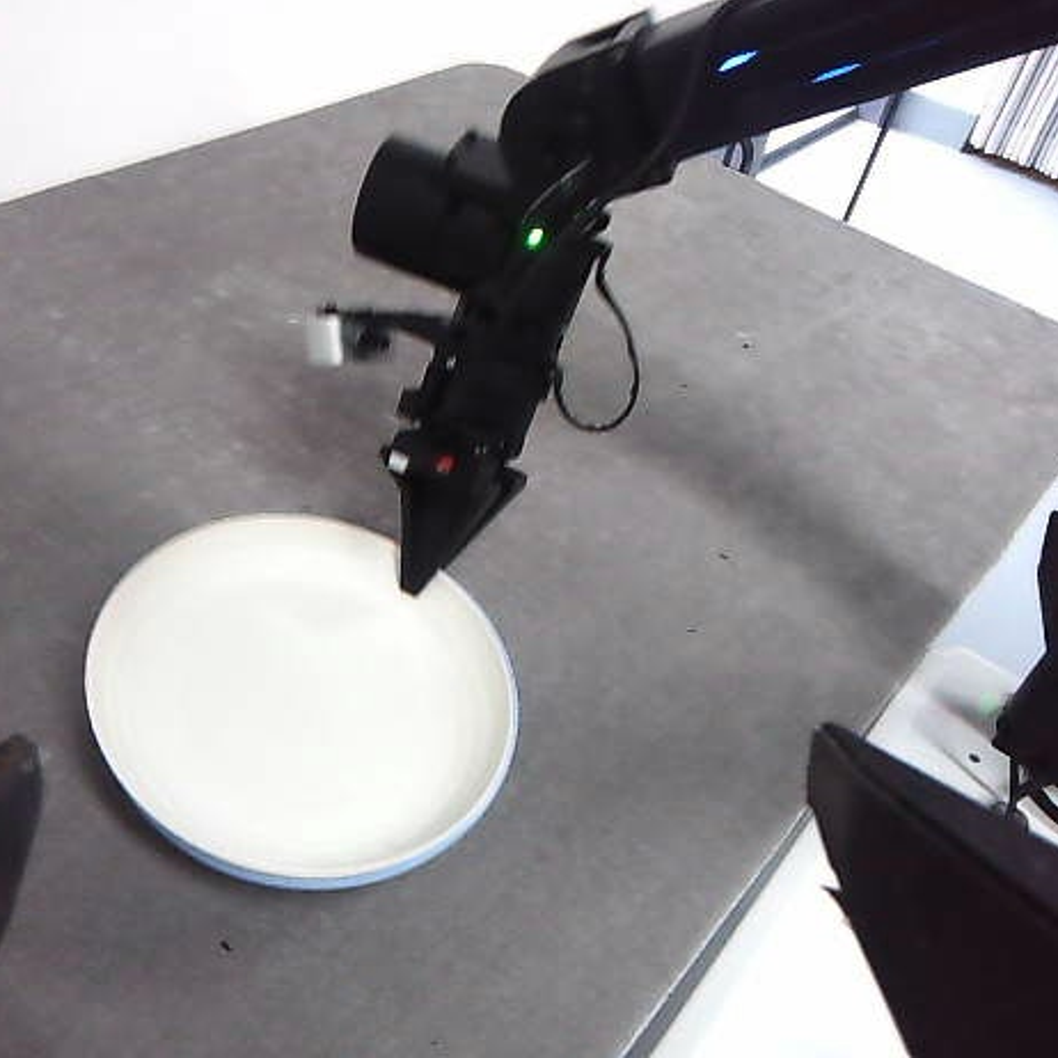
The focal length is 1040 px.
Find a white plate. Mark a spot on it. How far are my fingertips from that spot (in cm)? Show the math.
Where the fingertips would meet: at (437, 759), depth ≈ 12.3 cm
White plate: at (308, 720), depth ≈ 54.2 cm
Ahead = object depth − fingertip depth = 54.2 − 12.3 = 41.9 cm
Right of the fingertips ≈ -6.4 cm
Down from the fingertips ≈ 8.0 cm
Total distance = √(ahead² + right² + down²) = √(41.9² + (-6.4)² + 8.0²) = 43.1 cm
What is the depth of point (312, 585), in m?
0.601
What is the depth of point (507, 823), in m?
0.523
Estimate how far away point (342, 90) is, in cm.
112.8
